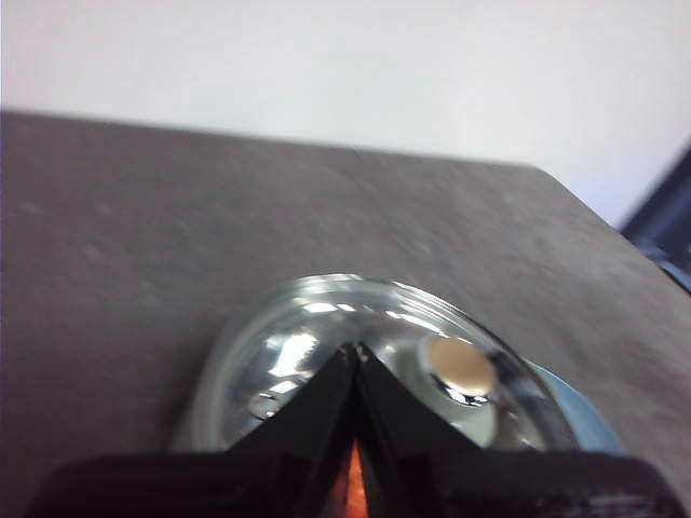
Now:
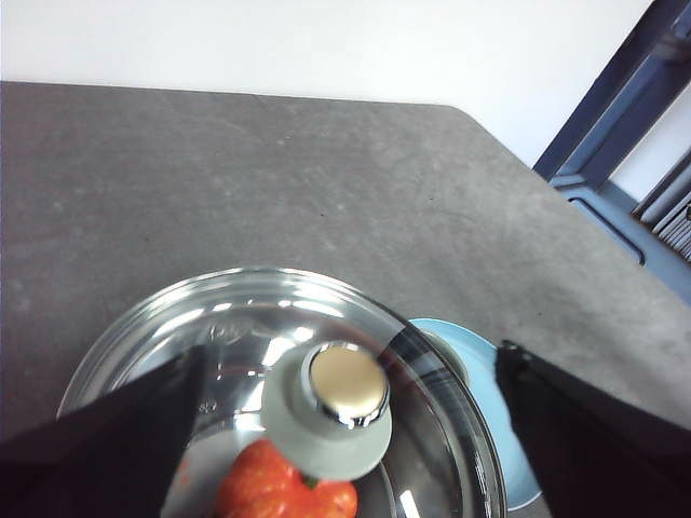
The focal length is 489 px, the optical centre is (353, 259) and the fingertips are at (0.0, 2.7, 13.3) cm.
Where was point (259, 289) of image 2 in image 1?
[371, 298]
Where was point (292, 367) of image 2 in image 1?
[406, 353]
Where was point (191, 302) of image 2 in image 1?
[318, 297]
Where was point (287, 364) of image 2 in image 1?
[401, 352]
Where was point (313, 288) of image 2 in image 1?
[417, 304]
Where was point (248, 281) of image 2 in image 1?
[362, 288]
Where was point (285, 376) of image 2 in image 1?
[401, 360]
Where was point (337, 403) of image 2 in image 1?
[450, 382]
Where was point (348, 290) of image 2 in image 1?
[448, 309]
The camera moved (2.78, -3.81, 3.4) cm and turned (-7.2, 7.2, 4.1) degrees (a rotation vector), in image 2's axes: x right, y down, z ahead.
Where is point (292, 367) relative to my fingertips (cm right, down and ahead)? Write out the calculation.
Match in image 1: (406, 353)
Lens distortion: small
With the camera's turn undone = (406, 353) rotated by (7.2, -7.2, -4.1) degrees = (348, 288)
Disparity in y = 288 - 367 = -79 px
Pixels from centre = 288 - 259 = 29 px
Depth = (focal length * move down - pixels from centre * move ahead) / disparity = (489 * (-3.81) - 29 * 3.4) / (-79) = (-1863.09 - 98.6) / (-79) = -1961.69 / (-79) = 24.8 cm
Right of the camera = (x - centre x) * depth / focal length = (292 - 353) * 24.8 / 489 = -3.1 cm
Down from the camera = (y - centre y) * depth / focal length = (367 - 259) * 24.8 / 489 = 5.5 cm
Offset = (right, down, depth) - fingertips = (-3.1, 5.5, 24.8) - (0.0, 2.7, 13.3) = (-3.1, 2.8, 11.5) cm
Between the fingers? no
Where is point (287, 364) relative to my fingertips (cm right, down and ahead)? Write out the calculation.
Match in image 1: (401, 352)
Lens distortion: small
With the camera's turn undone = (401, 352) rotated by (7.2, -7.2, -4.1) degrees = (343, 288)
Disparity in y = 288 - 364 = -76 px
Pixels from centre = 288 - 259 = 29 px
Depth = (focal length * move down - pixels from centre * move ahead) / disparity = (489 * (-3.81) - 29 * 3.4) / (-76) = (-1863.09 - 98.6) / (-76) = -1961.69 / (-76) = 25.8 cm
Right of the camera = (x - centre x) * depth / focal length = (287 - 353) * 25.8 / 489 = -3.5 cm
Down from the camera = (y - centre y) * depth / focal length = (364 - 259) * 25.8 / 489 = 5.5 cm
Offset = (right, down, depth) - fingertips = (-3.5, 5.5, 25.8) - (0.0, 2.7, 13.3) = (-3.5, 2.8, 12.5) cm
Between the fingers? no
